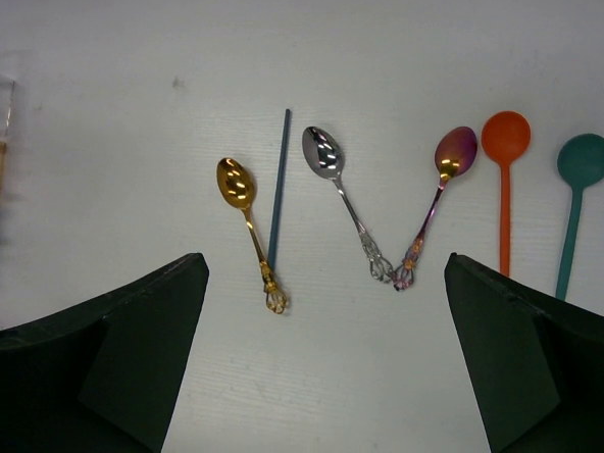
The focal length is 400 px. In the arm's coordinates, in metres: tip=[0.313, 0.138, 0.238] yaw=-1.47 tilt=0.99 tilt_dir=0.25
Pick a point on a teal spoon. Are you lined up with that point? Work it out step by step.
Teal spoon: pixel (586, 157)
Where the gripper would land if it went straight down: (382, 258)
Offset right in the image ≈ 0.172 m
Offset up in the image ≈ 0.082 m
Image right, in the arm's axes = (cos(yaw), sin(yaw)) = (cos(-1.47), sin(-1.47)) = (0.101, -0.995)
Image up, in the arm's axes = (-sin(yaw), cos(yaw)) = (0.995, 0.101)
Move = offset right × image right + offset up × image up = 0.172 × (0.101, -0.995) + 0.082 × (0.995, 0.101) = (0.099, -0.163) m
Target = tip + move = (0.313, 0.138) + (0.099, -0.163) = (0.412, -0.025) m
Distance to move = √(0.099² + (-0.163)²) = 0.191 m
Lined up (within 0.02 m)? 0.191 ≥ 0.02, so no
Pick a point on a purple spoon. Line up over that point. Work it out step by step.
Purple spoon: pixel (456, 149)
Where the gripper would land if it went straight down: (382, 258)
Offset right in the image ≈ 0.069 m
Offset up in the image ≈ 0.096 m
Image right, in the arm's axes = (cos(yaw), sin(yaw)) = (cos(-1.47), sin(-1.47)) = (0.101, -0.995)
Image up, in the arm's axes = (-sin(yaw), cos(yaw)) = (0.995, 0.101)
Move = offset right × image right + offset up × image up = 0.069 × (0.101, -0.995) + 0.096 × (0.995, 0.101) = (0.102, -0.059) m
Target = tip + move = (0.313, 0.138) + (0.102, -0.059) = (0.415, 0.079) m
Distance to move = √(0.102² + (-0.059)²) = 0.118 m
Already lined up (within 0.02 m)? 0.118 ≥ 0.02, so no
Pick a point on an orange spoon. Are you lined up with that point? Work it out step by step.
Orange spoon: pixel (506, 131)
Where the gripper would land if it went straight down: (382, 258)
Offset right in the image ≈ 0.112 m
Offset up in the image ≈ 0.109 m
Image right, in the arm's axes = (cos(yaw), sin(yaw)) = (cos(-1.47), sin(-1.47)) = (0.101, -0.995)
Image up, in the arm's axes = (-sin(yaw), cos(yaw)) = (0.995, 0.101)
Move = offset right × image right + offset up × image up = 0.112 × (0.101, -0.995) + 0.109 × (0.995, 0.101) = (0.120, -0.100) m
Target = tip + move = (0.313, 0.138) + (0.120, -0.100) = (0.433, 0.038) m
Distance to move = √(0.120² + (-0.100)²) = 0.156 m
Lined up (within 0.02 m)? 0.156 ≥ 0.02, so no
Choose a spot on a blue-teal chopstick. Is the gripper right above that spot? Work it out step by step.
Blue-teal chopstick: pixel (287, 120)
Where the gripper would land if it went straight down: (382, 258)
Offset right in the image ≈ -0.093 m
Offset up in the image ≈ 0.140 m
Image right, in the arm's axes = (cos(yaw), sin(yaw)) = (cos(-1.47), sin(-1.47)) = (0.101, -0.995)
Image up, in the arm's axes = (-sin(yaw), cos(yaw)) = (0.995, 0.101)
Move = offset right × image right + offset up × image up = -0.093 × (0.101, -0.995) + 0.140 × (0.995, 0.101) = (0.130, 0.107) m
Target = tip + move = (0.313, 0.138) + (0.130, 0.107) = (0.443, 0.245) m
Distance to move = √(0.130² + 0.107²) = 0.168 m
Lined up (within 0.02 m)? 0.168 ≥ 0.02, so no
